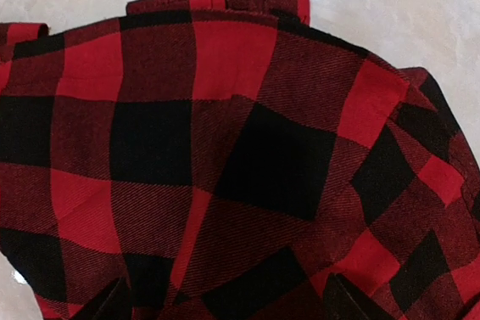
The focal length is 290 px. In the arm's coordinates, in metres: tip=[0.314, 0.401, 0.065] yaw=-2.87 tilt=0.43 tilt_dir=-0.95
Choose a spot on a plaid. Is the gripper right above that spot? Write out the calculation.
Plaid: at (201, 148)
Where the gripper would land: (231, 280)
Offset right in the picture: about -0.014 m
Offset up in the picture: about 0.051 m
Picture right, in the arm's axes = (cos(yaw), sin(yaw)) = (cos(-2.87), sin(-2.87)) = (-0.963, -0.268)
Picture up, in the arm's axes = (-sin(yaw), cos(yaw)) = (0.268, -0.963)
Move = offset right * picture right + offset up * picture up = -0.014 * (-0.963, -0.268) + 0.051 * (0.268, -0.963) = (0.027, -0.045) m
Target = tip + move = (0.314, 0.401) + (0.027, -0.045) = (0.341, 0.356) m
Length of the move = sqrt(0.027^2 + (-0.045)^2) = 0.052 m
Lined up (within 0.02 m)? 0.052 >= 0.02, so no
